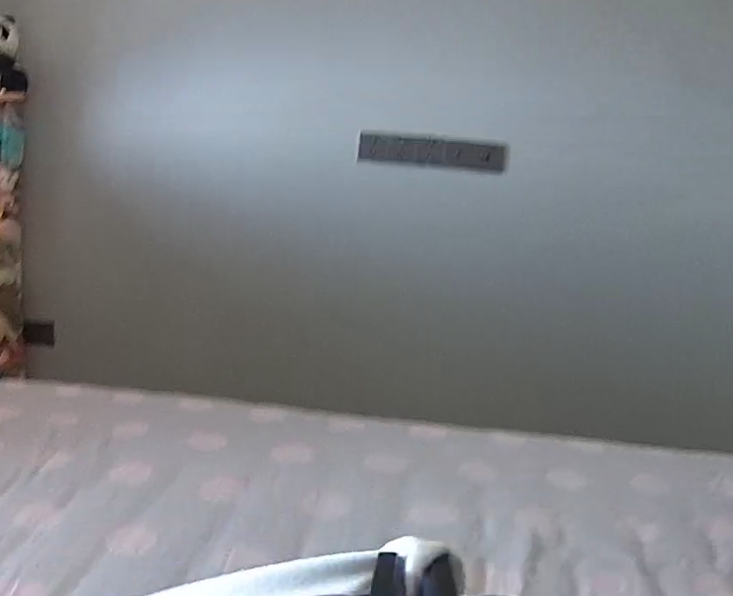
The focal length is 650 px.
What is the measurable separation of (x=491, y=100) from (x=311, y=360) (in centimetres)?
93.6

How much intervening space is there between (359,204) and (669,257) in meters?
0.925

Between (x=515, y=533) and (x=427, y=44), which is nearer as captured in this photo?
(x=515, y=533)

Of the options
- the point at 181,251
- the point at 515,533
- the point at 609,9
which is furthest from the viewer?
the point at 181,251

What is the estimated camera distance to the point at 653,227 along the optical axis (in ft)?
5.940

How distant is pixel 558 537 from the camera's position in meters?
0.807

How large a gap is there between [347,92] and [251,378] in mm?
911

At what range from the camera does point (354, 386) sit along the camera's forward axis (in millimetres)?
1977

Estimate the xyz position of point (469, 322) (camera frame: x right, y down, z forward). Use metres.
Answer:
(0.299, 0.068, 1.911)

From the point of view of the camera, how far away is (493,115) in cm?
183.9

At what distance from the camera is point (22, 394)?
4.007 feet

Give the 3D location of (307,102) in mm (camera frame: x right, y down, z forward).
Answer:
(-179, -586, 1904)

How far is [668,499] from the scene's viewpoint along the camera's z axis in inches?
36.68

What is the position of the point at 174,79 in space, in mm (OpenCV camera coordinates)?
(-600, -701, 1940)

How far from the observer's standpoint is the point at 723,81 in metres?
1.727

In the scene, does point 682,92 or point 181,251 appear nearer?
point 682,92

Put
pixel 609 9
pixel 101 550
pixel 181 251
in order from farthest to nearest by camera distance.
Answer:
1. pixel 181 251
2. pixel 609 9
3. pixel 101 550

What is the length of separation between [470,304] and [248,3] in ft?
3.790

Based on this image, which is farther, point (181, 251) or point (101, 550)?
point (181, 251)

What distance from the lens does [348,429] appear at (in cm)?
114.9

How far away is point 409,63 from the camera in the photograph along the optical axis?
185.2 centimetres

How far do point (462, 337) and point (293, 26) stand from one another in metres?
1.070

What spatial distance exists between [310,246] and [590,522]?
1289mm
